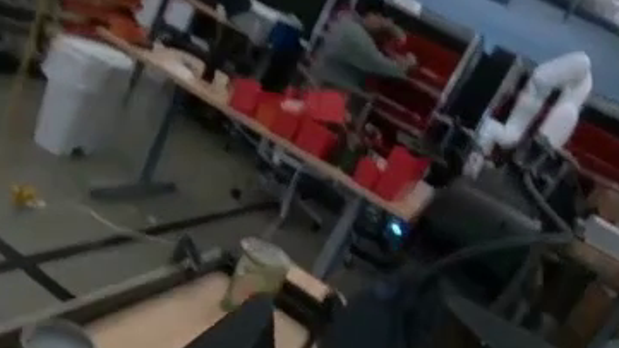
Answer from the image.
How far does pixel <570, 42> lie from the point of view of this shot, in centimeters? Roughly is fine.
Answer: It's 456 cm away.
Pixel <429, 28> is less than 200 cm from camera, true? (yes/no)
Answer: No
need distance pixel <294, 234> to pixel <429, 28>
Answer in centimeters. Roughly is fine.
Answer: Around 209 cm, point to point.
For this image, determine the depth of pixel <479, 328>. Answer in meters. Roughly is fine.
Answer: Roughly 0.09 m.
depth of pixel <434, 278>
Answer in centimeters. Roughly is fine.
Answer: Close to 31 cm.
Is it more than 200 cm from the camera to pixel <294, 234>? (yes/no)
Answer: Yes
